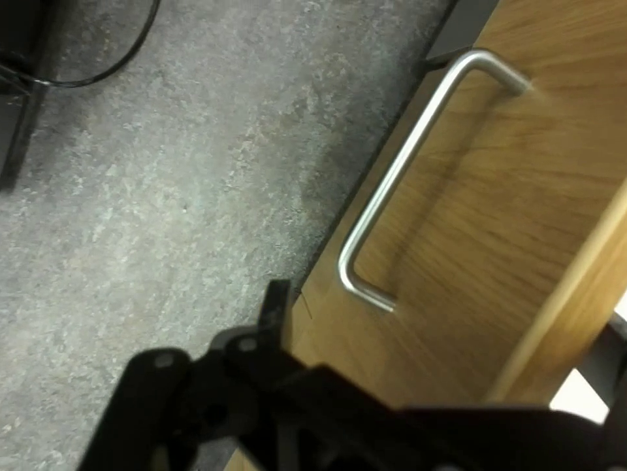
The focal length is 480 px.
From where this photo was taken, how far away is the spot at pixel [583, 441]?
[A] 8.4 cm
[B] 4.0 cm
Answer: A
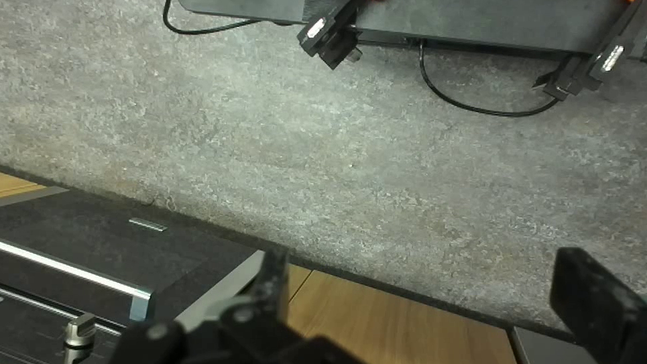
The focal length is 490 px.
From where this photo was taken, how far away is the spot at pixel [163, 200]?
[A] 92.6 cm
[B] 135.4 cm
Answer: B
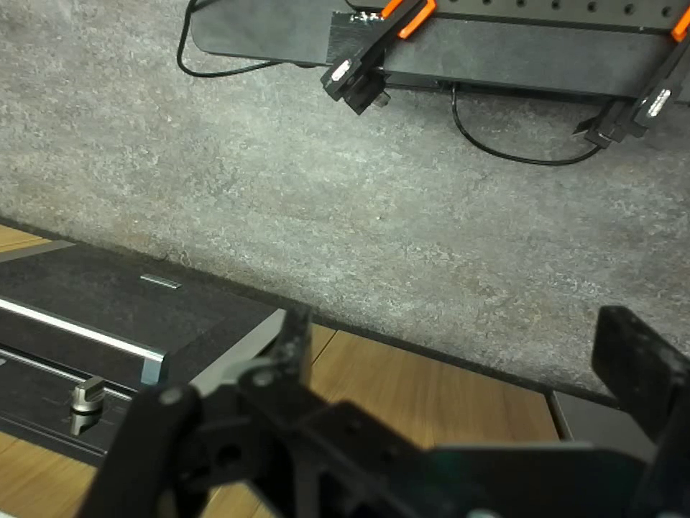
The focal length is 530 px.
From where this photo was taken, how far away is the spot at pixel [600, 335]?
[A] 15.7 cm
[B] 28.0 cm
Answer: A
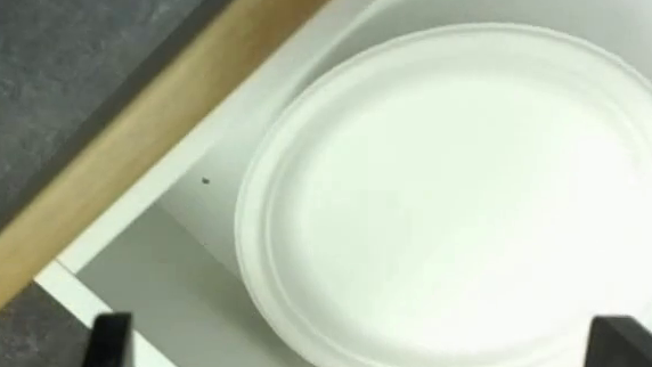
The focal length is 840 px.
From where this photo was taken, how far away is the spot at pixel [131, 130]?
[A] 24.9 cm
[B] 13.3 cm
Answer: A
